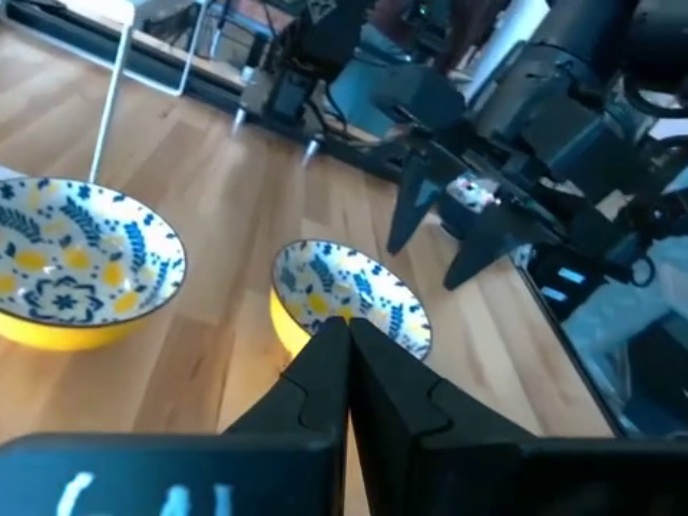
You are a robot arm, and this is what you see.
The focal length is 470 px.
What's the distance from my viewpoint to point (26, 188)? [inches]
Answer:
10
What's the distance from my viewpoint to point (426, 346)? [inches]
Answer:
12
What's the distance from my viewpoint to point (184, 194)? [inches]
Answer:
17
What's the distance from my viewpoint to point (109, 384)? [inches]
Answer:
10
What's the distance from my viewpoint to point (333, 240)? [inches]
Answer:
19
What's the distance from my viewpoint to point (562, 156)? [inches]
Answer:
10
